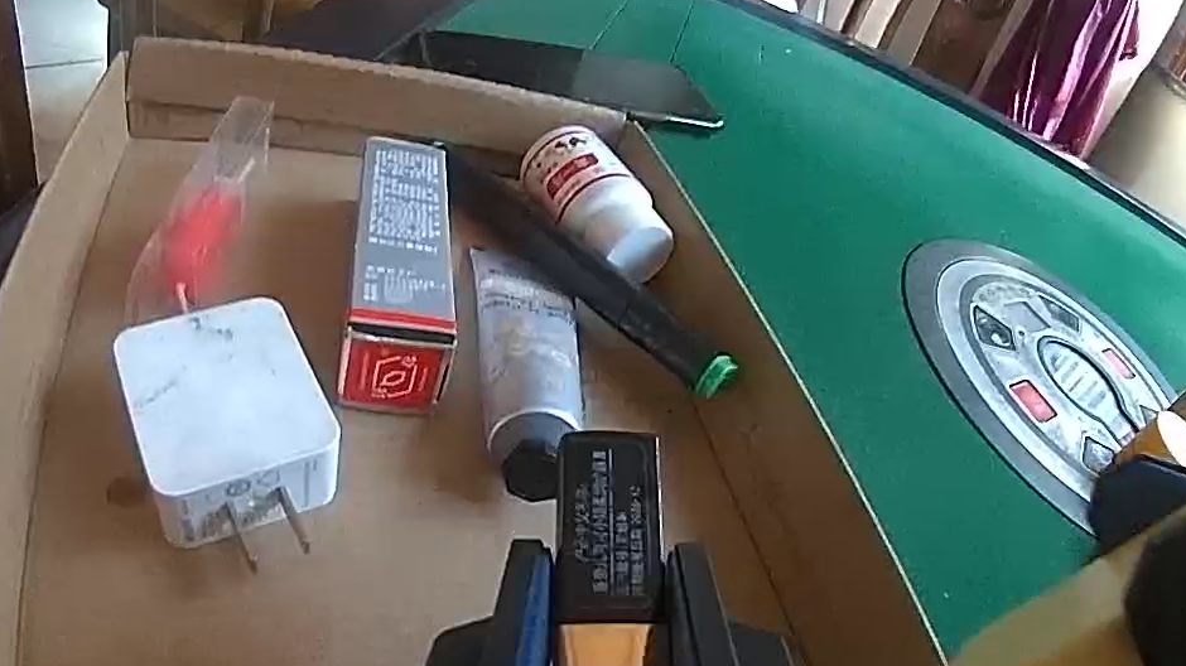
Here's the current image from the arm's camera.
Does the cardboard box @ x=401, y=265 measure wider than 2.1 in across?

No

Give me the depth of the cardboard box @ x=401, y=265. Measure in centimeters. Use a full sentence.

The depth of the cardboard box @ x=401, y=265 is 20.2 cm.

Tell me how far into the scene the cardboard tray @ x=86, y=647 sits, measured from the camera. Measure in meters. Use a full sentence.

From where the picture was taken, the cardboard tray @ x=86, y=647 is about 0.129 m away.

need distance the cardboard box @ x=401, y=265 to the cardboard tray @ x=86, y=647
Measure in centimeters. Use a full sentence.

The cardboard tray @ x=86, y=647 lies at a distance from the cardboard box @ x=401, y=265 of about 12.6 cm.

